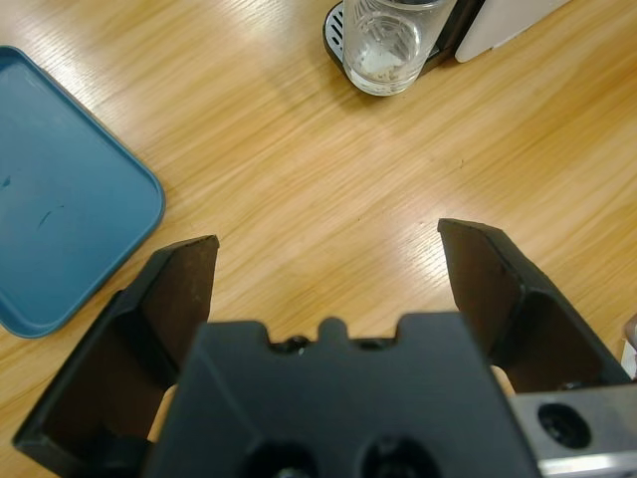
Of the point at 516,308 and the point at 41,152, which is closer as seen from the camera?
the point at 516,308

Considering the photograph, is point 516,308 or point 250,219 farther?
point 250,219

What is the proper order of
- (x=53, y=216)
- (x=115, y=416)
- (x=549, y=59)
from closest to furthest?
(x=115, y=416) < (x=53, y=216) < (x=549, y=59)

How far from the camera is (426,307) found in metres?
0.248

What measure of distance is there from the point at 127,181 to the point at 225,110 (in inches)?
4.07

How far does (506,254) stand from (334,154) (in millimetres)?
199

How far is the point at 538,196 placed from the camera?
258 millimetres

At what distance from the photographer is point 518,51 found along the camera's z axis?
270mm

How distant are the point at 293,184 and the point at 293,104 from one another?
7.3 cm

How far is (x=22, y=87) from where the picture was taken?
254 millimetres

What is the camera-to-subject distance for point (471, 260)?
0.099 meters

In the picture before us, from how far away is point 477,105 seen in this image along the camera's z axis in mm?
264

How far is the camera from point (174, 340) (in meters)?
0.087

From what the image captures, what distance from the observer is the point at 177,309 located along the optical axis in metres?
0.090

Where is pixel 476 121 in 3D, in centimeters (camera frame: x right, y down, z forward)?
(13.5, -12.1, 26.3)

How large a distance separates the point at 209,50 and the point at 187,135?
82mm

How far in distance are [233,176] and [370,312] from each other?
164mm

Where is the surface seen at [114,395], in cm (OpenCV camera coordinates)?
(-4.9, 3.2, 6.9)

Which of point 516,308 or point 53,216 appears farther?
point 53,216

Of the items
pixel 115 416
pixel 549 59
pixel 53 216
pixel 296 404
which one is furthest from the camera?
pixel 549 59

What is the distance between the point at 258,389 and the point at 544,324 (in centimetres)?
7.0

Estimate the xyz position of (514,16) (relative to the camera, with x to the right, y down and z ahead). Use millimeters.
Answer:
(154, -196, 234)

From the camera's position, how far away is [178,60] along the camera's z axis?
0.860ft
